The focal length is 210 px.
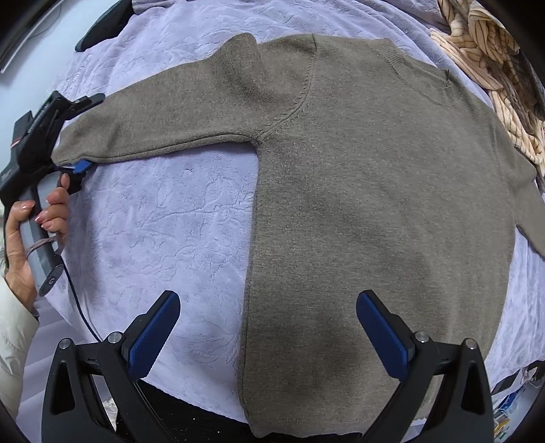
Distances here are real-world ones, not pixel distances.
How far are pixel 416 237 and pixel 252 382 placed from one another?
19.7 centimetres

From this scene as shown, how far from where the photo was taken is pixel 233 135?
6.52 inches

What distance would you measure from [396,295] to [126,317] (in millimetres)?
279

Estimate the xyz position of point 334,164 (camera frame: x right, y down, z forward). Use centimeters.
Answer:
(5.4, -5.5, 16.1)

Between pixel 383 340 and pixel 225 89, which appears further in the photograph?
pixel 225 89

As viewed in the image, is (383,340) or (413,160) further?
(413,160)

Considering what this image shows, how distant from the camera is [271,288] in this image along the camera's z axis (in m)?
0.159

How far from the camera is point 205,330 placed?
18.0 centimetres

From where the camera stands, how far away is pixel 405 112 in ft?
0.528

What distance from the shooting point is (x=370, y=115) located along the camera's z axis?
0.525 ft

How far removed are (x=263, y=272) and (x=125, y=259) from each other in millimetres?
156

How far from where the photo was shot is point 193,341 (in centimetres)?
17.9

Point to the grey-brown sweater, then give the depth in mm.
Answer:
[375,204], 159 mm

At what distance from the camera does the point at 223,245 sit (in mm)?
187

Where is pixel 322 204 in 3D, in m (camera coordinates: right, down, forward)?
(0.042, -0.021, 0.162)

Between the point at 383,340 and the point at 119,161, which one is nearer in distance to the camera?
the point at 383,340

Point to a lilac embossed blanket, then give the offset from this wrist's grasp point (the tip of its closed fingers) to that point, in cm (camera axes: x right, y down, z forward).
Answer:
[164,218], offset (-10.6, -4.9, 6.2)

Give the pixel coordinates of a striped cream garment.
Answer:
(491,68)

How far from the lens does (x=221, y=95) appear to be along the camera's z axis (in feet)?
0.546

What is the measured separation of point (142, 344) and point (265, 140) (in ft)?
0.541
